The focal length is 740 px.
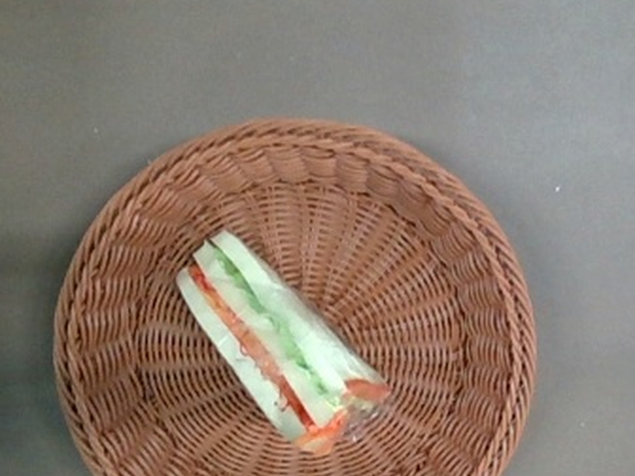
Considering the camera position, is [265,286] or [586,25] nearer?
[265,286]

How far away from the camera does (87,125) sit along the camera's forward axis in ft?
1.602

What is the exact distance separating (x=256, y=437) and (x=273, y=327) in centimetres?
11.9

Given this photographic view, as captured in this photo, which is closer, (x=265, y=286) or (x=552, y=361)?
(x=265, y=286)

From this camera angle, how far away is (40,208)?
0.494 m

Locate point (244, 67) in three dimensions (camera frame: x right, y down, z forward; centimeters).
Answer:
(-4.5, -10.7, 48.2)

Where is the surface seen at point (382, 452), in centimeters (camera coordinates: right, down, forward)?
(4.5, 14.8, 49.3)

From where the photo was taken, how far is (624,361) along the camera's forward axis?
1.628ft

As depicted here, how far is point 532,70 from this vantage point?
478 mm

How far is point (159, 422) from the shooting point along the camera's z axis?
501 millimetres

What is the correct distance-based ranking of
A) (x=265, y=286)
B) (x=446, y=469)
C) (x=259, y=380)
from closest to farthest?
(x=259, y=380) → (x=265, y=286) → (x=446, y=469)

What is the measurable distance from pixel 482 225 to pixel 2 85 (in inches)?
12.23

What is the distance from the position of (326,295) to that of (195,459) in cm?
14.8

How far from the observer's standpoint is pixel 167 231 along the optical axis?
1.567ft

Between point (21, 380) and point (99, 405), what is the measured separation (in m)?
0.075

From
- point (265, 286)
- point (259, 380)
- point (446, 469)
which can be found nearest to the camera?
point (259, 380)

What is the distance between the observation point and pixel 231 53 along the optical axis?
1.580ft

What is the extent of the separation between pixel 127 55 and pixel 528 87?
0.255m

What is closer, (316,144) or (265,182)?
(316,144)

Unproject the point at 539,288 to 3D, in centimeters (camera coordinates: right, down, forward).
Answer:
(15.3, 3.4, 49.2)

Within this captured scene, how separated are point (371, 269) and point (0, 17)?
0.275 metres

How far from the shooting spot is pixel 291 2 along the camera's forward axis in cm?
47.8

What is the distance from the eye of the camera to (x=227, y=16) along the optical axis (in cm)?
47.9
